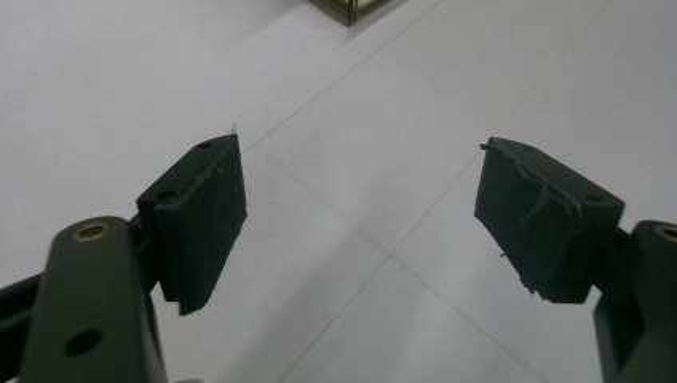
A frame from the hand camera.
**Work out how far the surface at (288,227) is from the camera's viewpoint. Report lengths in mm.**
163 millimetres

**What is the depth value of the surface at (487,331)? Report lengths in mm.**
139 millimetres

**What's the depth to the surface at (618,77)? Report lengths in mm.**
213 millimetres

